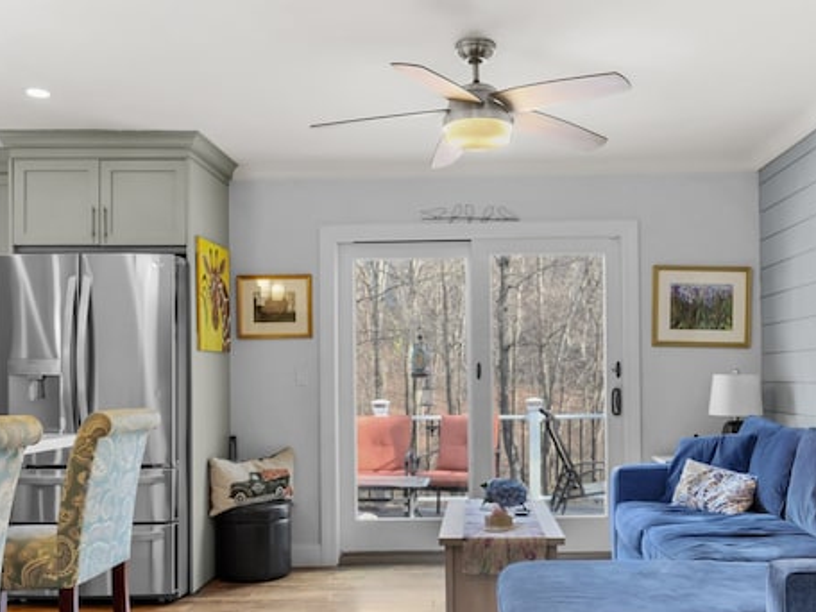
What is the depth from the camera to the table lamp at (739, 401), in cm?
482.2
